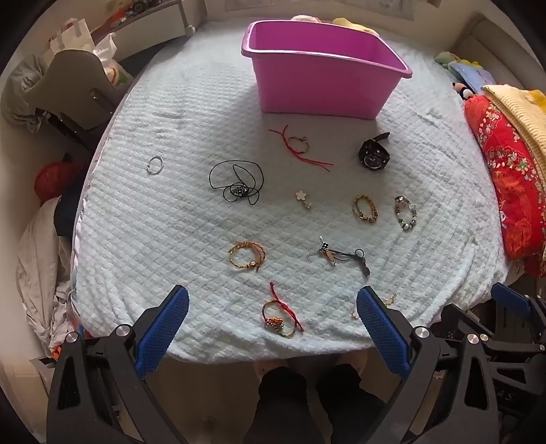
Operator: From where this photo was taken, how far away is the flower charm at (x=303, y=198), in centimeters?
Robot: About 38.2 cm.
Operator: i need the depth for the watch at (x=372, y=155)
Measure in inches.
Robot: About 15.0 in.
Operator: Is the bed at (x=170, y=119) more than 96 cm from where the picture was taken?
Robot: No.
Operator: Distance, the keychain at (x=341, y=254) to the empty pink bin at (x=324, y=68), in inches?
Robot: About 13.9 in.
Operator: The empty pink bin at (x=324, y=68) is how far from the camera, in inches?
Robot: About 12.0 in.
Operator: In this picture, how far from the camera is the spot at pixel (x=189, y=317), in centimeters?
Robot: About 32.2 cm.
